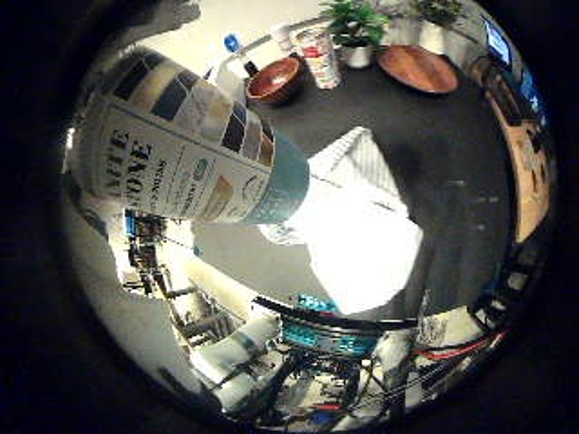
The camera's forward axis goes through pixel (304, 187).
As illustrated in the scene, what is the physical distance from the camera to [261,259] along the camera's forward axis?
32.4cm

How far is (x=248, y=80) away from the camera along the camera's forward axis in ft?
1.765

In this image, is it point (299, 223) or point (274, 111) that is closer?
point (299, 223)

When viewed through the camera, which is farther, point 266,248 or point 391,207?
point 266,248

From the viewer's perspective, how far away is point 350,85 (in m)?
0.344

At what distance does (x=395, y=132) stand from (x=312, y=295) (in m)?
0.428

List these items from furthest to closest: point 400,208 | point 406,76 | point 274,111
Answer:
point 274,111 → point 406,76 → point 400,208

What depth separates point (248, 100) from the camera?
19.57 inches

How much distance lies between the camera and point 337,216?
21.4 centimetres

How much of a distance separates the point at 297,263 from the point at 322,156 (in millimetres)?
254

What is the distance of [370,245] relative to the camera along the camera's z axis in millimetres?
170

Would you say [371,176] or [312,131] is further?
[312,131]

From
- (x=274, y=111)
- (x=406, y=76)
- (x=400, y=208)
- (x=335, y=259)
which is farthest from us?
(x=274, y=111)

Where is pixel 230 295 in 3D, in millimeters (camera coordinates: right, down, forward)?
(-987, 1438, 1248)

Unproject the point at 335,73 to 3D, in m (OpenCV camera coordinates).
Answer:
(0.078, -0.313, 0.315)

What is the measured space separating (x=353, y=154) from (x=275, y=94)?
0.868 feet

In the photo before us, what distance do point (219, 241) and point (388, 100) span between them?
67.4 centimetres

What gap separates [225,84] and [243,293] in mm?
1902

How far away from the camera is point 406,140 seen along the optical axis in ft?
0.860

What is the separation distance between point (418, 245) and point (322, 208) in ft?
0.617

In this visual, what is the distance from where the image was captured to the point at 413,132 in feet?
0.846

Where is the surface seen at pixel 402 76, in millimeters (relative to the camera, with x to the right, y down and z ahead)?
(257, -290, 254)

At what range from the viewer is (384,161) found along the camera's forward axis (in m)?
0.256
